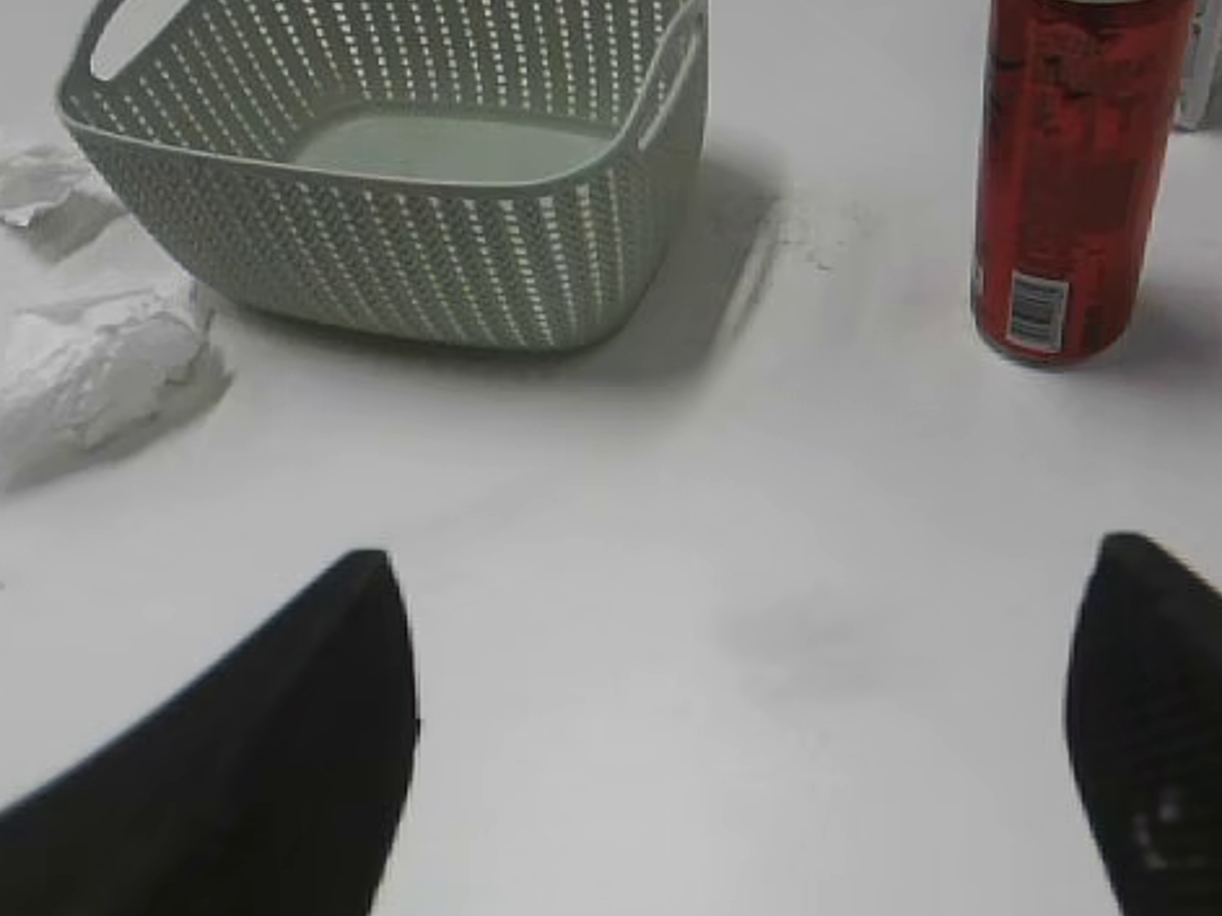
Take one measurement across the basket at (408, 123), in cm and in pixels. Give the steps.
Real size ≈ 21.2 cm
Opposite edges: (59, 83), (699, 154)
Apparent size = √((699 − 59)² + (154 − 83)²) = 644 px
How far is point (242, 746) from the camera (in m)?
0.08
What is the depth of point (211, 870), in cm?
7.7
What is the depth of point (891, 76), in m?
0.55
